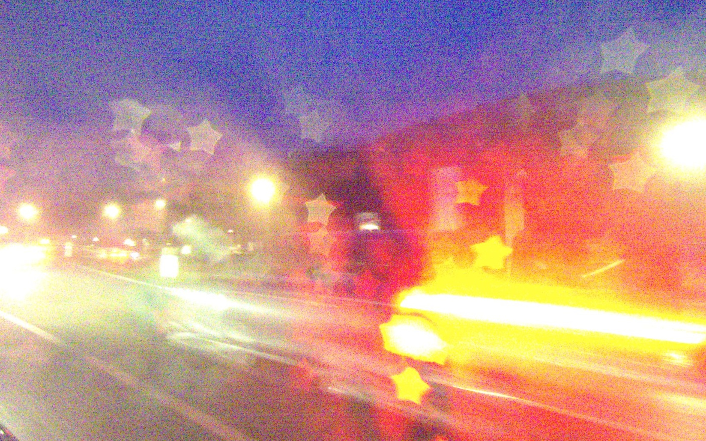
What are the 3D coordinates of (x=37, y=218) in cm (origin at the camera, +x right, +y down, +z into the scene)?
(-1197, -9, 1598)

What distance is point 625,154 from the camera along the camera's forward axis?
2872 inches

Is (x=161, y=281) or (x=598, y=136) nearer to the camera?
(x=161, y=281)

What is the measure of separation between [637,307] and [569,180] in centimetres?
8265

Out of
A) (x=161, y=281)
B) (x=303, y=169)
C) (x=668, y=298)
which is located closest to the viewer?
(x=668, y=298)

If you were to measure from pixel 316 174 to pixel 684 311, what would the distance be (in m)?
54.9

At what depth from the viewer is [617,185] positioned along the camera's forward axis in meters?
74.6

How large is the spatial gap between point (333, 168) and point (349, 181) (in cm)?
835

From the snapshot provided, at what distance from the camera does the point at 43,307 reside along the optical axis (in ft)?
31.1

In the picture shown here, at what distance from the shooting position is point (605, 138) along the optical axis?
230 ft

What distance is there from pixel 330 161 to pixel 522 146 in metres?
39.7

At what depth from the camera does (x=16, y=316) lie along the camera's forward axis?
8.35 metres

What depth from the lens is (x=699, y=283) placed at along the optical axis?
222cm

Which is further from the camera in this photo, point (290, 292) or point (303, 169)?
point (303, 169)

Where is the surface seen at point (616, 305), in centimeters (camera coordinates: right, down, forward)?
(143, 45, 235)

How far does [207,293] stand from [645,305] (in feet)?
34.4

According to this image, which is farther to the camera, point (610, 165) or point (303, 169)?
point (610, 165)

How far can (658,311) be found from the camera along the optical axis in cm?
226

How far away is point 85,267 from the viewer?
2175 cm

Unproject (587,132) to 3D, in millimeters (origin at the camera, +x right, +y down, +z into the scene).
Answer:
(38604, -13989, 71493)

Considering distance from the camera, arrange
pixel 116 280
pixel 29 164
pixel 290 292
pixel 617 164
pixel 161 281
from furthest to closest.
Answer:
pixel 617 164
pixel 116 280
pixel 161 281
pixel 290 292
pixel 29 164

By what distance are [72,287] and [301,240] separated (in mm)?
29598

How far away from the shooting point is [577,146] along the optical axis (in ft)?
235
